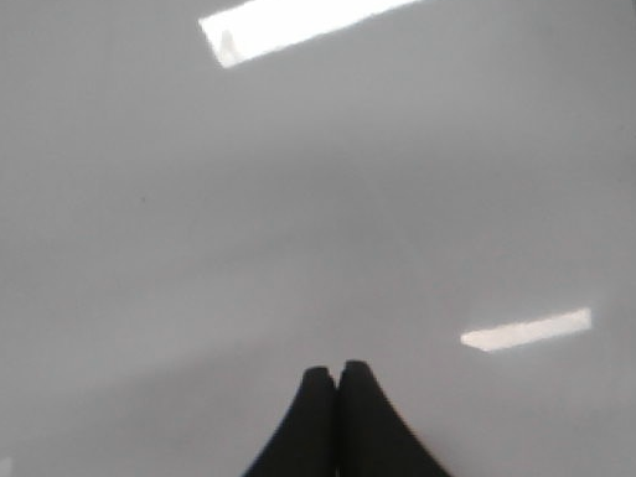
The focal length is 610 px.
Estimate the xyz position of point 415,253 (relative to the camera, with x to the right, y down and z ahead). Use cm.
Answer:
(3.0, 0.5, 18.6)

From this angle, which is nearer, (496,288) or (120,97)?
(496,288)

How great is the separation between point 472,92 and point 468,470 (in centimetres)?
11.4

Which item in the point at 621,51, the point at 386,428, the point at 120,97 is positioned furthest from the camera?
the point at 120,97

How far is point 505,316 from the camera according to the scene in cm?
18.1

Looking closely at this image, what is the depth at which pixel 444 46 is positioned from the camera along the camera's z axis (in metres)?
0.188

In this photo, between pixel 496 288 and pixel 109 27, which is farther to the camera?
pixel 109 27

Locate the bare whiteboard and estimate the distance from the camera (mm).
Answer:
[186,185], 198 mm

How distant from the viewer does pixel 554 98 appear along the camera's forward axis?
181 mm

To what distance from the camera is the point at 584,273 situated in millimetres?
178

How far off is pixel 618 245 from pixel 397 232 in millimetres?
65

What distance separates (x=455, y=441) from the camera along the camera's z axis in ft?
0.595

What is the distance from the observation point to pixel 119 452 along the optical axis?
19.8 centimetres

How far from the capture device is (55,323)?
202 millimetres

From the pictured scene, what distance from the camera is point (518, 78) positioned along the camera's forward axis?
183mm

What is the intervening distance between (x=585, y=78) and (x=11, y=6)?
0.613 feet

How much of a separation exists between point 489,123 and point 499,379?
3.06 inches

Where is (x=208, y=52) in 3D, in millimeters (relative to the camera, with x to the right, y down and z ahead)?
(-35, -60, 199)
